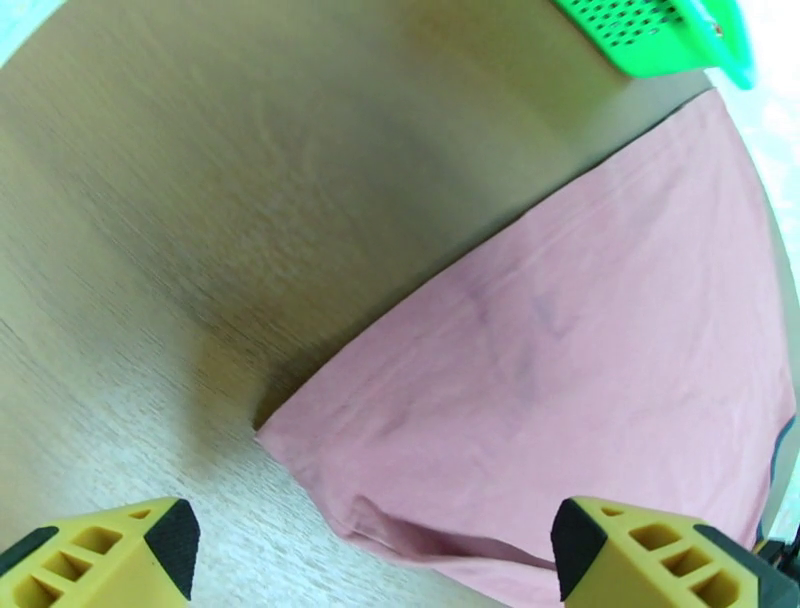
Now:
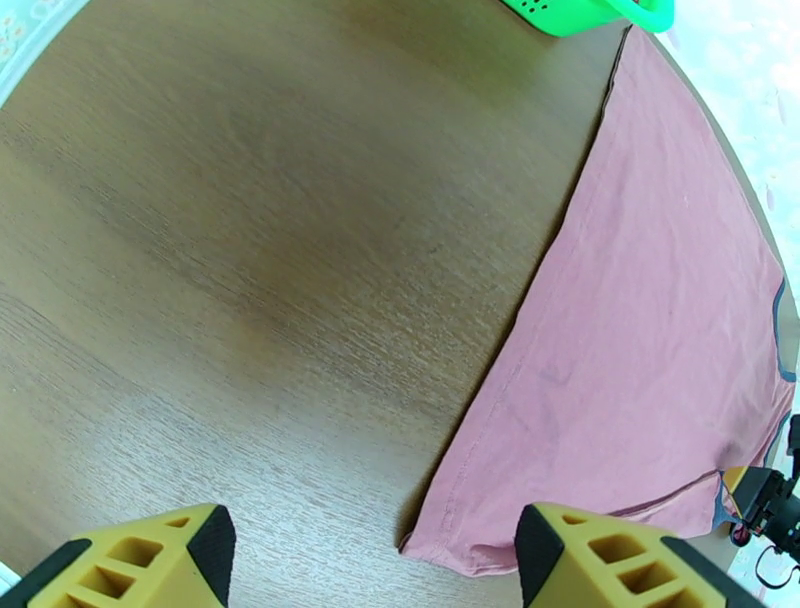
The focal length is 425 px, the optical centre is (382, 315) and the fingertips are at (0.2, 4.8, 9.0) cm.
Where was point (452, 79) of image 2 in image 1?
[515, 94]
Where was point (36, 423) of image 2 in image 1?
out of view
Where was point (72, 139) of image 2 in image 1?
[69, 115]
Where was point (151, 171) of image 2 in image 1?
[159, 168]
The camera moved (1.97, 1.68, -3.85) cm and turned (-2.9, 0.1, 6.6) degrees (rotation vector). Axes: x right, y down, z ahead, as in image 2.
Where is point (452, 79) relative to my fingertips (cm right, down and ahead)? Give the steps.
Same point in image 1: (515, 94)
Lens distortion: too large to triangulate
Depth by eye ≈ 22.0 cm
Right of the camera ≈ 4.2 cm
Down from the camera ≈ -14.1 cm
Offset = (right, down, depth) − fingertips = (4.2, -14.1, 22.0) − (0.2, 4.8, 9.0) = (4.0, -18.9, 13.0) cm
Between the fingers? no
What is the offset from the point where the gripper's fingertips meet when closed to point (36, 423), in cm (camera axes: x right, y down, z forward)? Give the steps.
Same point in image 1: out of view, so can't triangulate
Depth by eye ≈ 15.1 cm
Right of the camera ≈ -17.7 cm
Down from the camera ≈ 5.5 cm
Offset = (right, down, depth) − fingertips = (-17.7, 5.5, 15.1) − (0.2, 4.8, 9.0) = (-17.9, 0.7, 6.1) cm
Between the fingers? no
